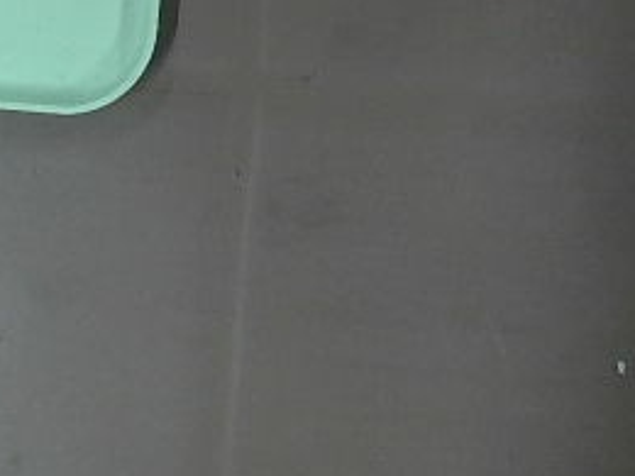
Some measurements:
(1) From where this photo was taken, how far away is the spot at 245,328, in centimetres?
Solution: Roughly 45.1 centimetres from the viewpoint.
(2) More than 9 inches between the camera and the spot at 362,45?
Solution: yep
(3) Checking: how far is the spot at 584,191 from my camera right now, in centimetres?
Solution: Approximately 45.8 centimetres.
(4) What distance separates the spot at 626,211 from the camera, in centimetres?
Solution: The camera is 46.1 centimetres from the spot at 626,211.
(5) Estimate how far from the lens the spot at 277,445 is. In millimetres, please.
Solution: Estimated at 461 millimetres.
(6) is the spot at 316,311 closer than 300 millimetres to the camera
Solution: nope
